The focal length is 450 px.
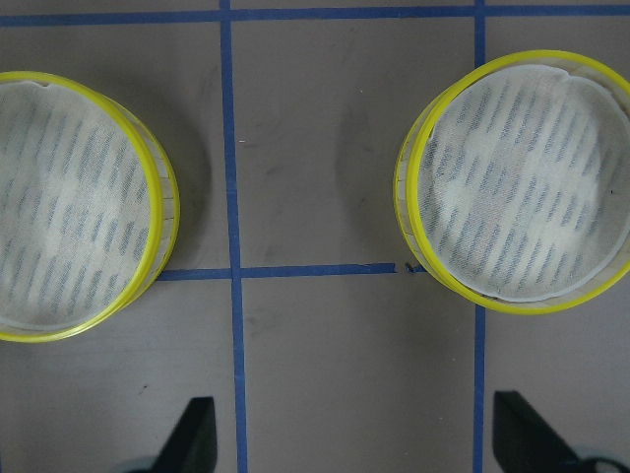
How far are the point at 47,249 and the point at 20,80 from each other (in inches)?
5.66

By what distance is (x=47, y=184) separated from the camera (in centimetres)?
39.9

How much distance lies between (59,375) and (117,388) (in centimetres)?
5.7

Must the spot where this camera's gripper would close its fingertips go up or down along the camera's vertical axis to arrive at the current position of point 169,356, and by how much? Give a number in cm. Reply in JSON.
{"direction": "down", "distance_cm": 5.9}

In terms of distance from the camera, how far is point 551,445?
0.366 ft

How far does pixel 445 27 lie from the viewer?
421 mm

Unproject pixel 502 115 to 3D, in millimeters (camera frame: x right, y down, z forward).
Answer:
(162, -105, 406)

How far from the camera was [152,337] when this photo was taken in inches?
17.26

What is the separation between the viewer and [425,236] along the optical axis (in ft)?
1.230

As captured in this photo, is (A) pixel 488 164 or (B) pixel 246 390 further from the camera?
(B) pixel 246 390

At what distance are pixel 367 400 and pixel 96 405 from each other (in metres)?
0.265

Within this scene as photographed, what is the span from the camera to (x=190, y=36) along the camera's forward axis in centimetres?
41.4

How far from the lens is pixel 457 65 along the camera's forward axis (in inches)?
16.72

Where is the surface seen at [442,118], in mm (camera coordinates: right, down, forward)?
(107, -101, 402)

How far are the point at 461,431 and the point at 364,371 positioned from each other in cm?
11.6

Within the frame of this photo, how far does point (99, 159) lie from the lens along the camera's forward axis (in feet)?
1.303

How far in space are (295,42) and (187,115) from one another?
0.394 feet

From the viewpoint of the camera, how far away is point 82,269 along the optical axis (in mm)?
406

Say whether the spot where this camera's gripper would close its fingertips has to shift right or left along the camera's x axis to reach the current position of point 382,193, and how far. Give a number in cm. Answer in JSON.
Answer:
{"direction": "right", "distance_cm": 4.8}

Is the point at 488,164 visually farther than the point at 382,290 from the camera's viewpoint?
No

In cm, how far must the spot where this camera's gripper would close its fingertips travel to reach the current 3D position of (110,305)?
28.0

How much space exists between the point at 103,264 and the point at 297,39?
268 millimetres

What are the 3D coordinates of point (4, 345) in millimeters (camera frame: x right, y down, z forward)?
(-304, 108, 434)

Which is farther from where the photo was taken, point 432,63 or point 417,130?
point 432,63

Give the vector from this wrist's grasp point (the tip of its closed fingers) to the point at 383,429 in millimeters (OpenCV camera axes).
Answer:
(52, 135, 294)
